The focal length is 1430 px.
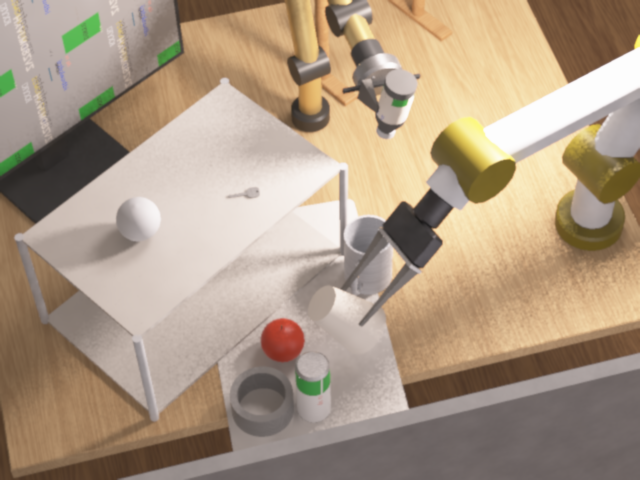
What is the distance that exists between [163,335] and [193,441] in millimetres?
801

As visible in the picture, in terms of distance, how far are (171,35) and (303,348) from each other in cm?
63.8

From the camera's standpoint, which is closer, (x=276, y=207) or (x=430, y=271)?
(x=276, y=207)

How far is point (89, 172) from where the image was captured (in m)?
2.546

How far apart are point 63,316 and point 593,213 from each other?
898 millimetres

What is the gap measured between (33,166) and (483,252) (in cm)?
81.4

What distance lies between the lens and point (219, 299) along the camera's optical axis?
2381 millimetres

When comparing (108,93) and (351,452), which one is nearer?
(351,452)

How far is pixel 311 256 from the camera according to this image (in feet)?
7.971

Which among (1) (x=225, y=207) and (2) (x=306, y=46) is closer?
(1) (x=225, y=207)

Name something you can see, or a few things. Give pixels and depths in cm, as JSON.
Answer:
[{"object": "bottle", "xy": [395, 102], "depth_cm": 217.0}, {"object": "ball", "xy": [138, 219], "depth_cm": 212.4}]

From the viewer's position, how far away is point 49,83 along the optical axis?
2397mm

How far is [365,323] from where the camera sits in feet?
7.085

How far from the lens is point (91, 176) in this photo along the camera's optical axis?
2.540 meters

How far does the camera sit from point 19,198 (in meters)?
2.513

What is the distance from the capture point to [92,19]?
7.810 feet

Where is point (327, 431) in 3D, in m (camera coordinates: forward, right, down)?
(1.668, 0.009, 0.223)

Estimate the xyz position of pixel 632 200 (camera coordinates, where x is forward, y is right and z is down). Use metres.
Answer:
(3.460, 0.756, -0.096)
